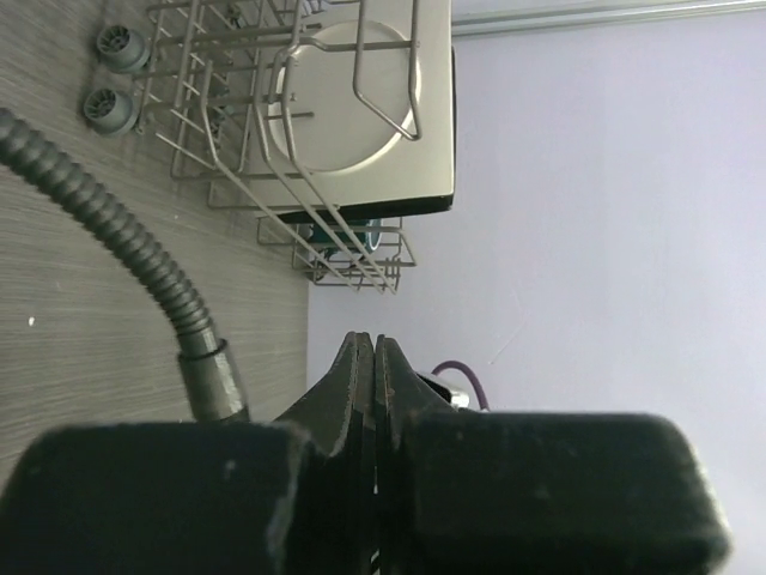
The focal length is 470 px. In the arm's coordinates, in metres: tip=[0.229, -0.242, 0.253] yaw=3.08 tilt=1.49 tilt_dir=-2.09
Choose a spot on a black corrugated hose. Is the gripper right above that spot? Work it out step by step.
Black corrugated hose: at (36, 158)
Where the gripper would land: (184, 351)
Error right in the image ~ -0.050 m
Error up in the image ~ 0.047 m
Image right, in the arm's axes = (cos(yaw), sin(yaw)) = (cos(3.08), sin(3.08)) = (-0.998, 0.062)
Image up, in the arm's axes = (-sin(yaw), cos(yaw)) = (-0.062, -0.998)
Move = error right * image right + error up * image up = -0.050 * (-0.998, 0.062) + 0.047 * (-0.062, -0.998) = (0.047, -0.050) m
Goal = tip + move = (0.229, -0.242) + (0.047, -0.050) = (0.276, -0.292) m
Distance to move = sqrt(0.047**2 + (-0.050)**2) = 0.069 m
Lined up (within 0.02 m)? 0.069 >= 0.02, so no
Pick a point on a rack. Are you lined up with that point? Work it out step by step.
Rack: at (200, 47)
Where the gripper would land: (184, 351)
Error right in the image ~ 0.108 m
Error up in the image ~ 0.227 m
Image right, in the arm's axes = (cos(yaw), sin(yaw)) = (cos(3.08), sin(3.08)) = (-0.998, 0.062)
Image up, in the arm's axes = (-sin(yaw), cos(yaw)) = (-0.062, -0.998)
Move = error right * image right + error up * image up = 0.108 * (-0.998, 0.062) + 0.227 * (-0.062, -0.998) = (-0.122, -0.220) m
Goal = tip + move = (0.229, -0.242) + (-0.122, -0.220) = (0.107, -0.462) m
Distance to move = sqrt((-0.122)**2 + (-0.220)**2) = 0.252 m
Lined up (within 0.02 m)? 0.252 >= 0.02, so no
